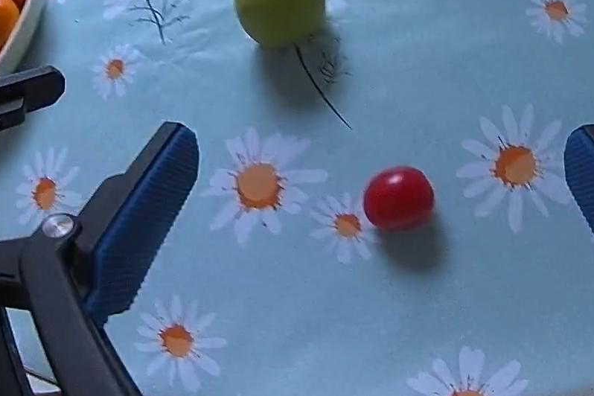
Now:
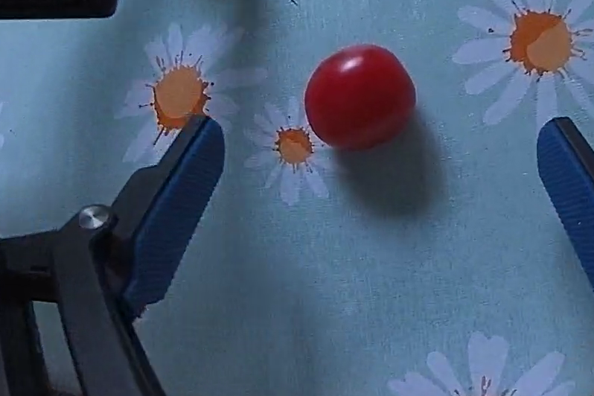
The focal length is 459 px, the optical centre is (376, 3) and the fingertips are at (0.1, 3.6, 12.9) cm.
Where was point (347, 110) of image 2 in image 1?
[391, 208]
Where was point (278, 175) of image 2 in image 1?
[336, 243]
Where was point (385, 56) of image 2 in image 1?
[417, 174]
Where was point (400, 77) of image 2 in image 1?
[427, 189]
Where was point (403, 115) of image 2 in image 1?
[427, 212]
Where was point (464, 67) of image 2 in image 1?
[464, 179]
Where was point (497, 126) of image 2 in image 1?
[483, 218]
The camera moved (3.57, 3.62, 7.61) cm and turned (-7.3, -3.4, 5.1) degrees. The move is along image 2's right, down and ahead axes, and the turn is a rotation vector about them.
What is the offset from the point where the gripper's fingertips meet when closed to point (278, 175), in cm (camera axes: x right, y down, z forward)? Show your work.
In image 1: (336, 243)
Lens distortion: large, but it mostly cancels out here
Without the rotation = (336, 243) rotated by (7.3, 3.4, -5.1) degrees = (383, 174)
Disparity in x = 383 − 278 = 105 px
Pixels from centre = 383 − 376 = 7 px
Depth = (focal length × move right − pixels from centre × move ahead) / disparity = (459 × 3.57 − 7 × 7.61) / 105 = (1638.63 − 53.27) / 105 = 1585.36 / 105 = 15.1 cm
Right of the camera ≈ -3.5 cm
Down from the camera ≈ 6.0 cm
From the fingertips = (right, down, depth) − fingertips = (-3.5, 6.0, 15.1) − (0.1, 3.6, 12.9) = (-3.6, 2.4, 2.2) cm
Between the fingers? no
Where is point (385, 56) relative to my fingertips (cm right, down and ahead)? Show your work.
In image 1: (417, 174)
Lens distortion: small
Without the rotation = (417, 174) rotated by (7.3, 3.4, -5.1) degrees = (455, 106)
Disparity in x = 455 − 385 = 70 px
Pixels from centre = 455 − 376 = 79 px
Depth = (focal length × move right − pixels from centre × move ahead) / disparity = (459 × 3.57 − 79 × 7.61) / 70 = (1638.63 − 601.19) / 70 = 1037.44 / 70 = 14.8 cm
Right of the camera = (x − centre x) × depth / focal length = (385 − 376) × 14.8 / 459 = 0.3 cm
Down from the camera = (y − centre y) × depth / focal length = (56 − 3) × 14.8 / 459 = 1.7 cm
From the fingertips = (right, down, depth) − fingertips = (0.3, 1.7, 14.8) − (0.1, 3.6, 12.9) = (0.2, -1.9, 1.9) cm
Between the fingers? no
